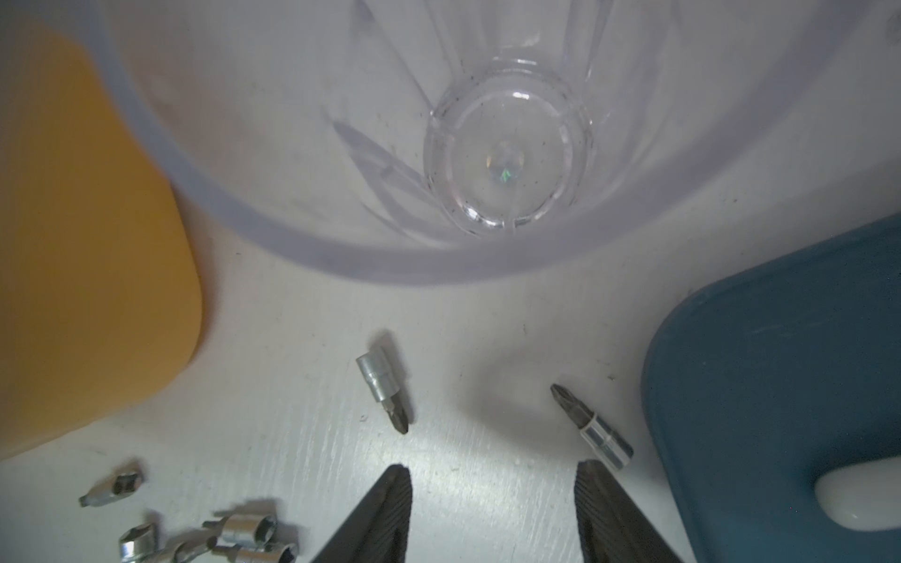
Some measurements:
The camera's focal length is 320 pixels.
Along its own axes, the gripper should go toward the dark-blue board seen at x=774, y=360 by 10 centimeters to the right and 2 centimeters up.
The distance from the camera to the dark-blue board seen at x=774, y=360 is 11 centimeters.
